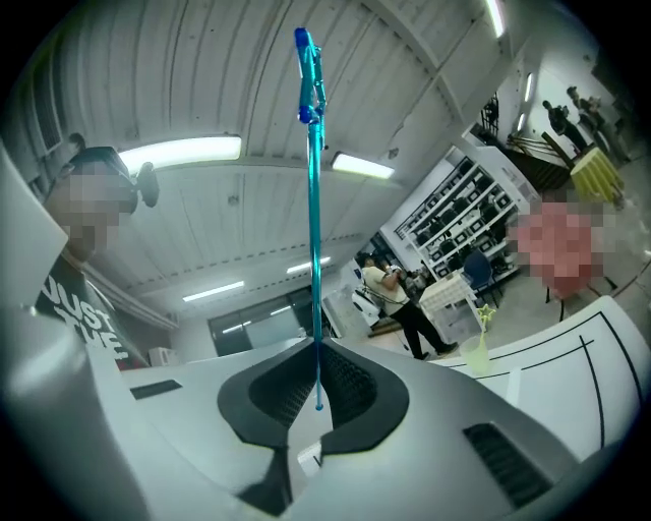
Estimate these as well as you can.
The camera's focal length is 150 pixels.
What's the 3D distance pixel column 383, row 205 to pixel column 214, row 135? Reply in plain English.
Somewhere around 3.68m.

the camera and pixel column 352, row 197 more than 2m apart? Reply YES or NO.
YES

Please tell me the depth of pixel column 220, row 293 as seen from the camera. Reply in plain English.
The camera is 3.53m from pixel column 220, row 293.

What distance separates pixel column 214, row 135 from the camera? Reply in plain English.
Close to 0.78m.

